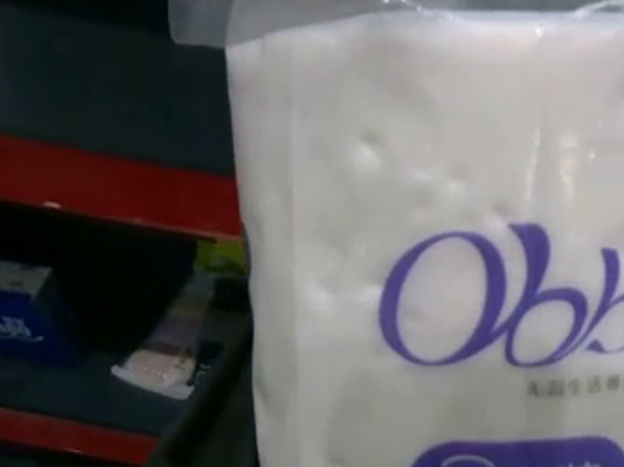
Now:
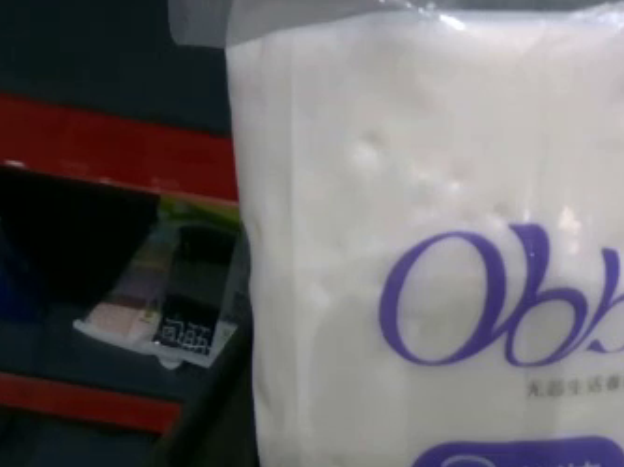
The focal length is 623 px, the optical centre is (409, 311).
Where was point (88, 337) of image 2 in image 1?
[123, 381]
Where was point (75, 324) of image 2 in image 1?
[113, 369]
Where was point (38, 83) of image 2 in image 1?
[112, 141]
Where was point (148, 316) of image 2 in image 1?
[182, 363]
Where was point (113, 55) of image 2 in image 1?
[176, 117]
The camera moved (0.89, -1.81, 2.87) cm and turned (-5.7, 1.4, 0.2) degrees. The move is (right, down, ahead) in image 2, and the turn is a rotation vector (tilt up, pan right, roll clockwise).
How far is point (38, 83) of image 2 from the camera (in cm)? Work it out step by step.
In image 1: (112, 141)
Lens distortion: small
Without the rotation = (112, 141) rotated by (5.7, -1.4, -0.2) degrees = (82, 71)
Disparity in x = 82 - 38 = 44 px
Pixels from centre = 82 - 409 = -327 px
Depth = (focal length * move right - pixels from centre * move ahead) / disparity = (623 * 0.89 - (-327) * 2.87) / 44 = (554.47 - (-938.49)) / 44 = 1492.96 / 44 = 33.9 cm
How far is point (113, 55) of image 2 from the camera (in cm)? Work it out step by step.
In image 1: (176, 117)
Lens distortion: small
Without the rotation = (176, 117) rotated by (5.7, -1.4, -0.2) degrees = (149, 45)
Disparity in x = 149 - 113 = 36 px
Pixels from centre = 149 - 409 = -260 px
Depth = (focal length * move right - pixels from centre * move ahead) / disparity = (623 * 0.89 - (-260) * 2.87) / 36 = (554.47 - (-746.2)) / 36 = 1300.67 / 36 = 36.1 cm
